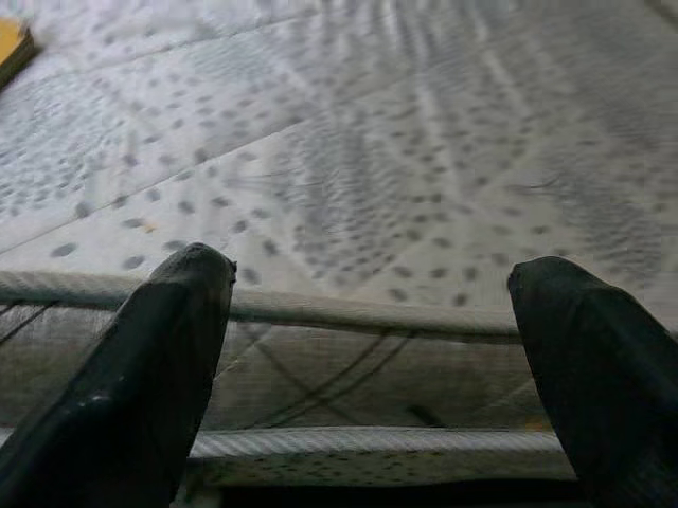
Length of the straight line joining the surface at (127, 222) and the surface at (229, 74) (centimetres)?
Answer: 13.3 centimetres
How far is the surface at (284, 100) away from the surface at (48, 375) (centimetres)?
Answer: 19.0 centimetres
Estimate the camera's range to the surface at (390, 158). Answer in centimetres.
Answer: 25.0 centimetres
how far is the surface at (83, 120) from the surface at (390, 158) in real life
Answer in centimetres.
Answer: 16.5 centimetres
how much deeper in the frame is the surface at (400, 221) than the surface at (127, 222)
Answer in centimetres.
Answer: 3.2 centimetres
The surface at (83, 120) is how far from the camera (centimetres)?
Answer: 22.1 centimetres
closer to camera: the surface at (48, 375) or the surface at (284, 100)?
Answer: the surface at (48, 375)
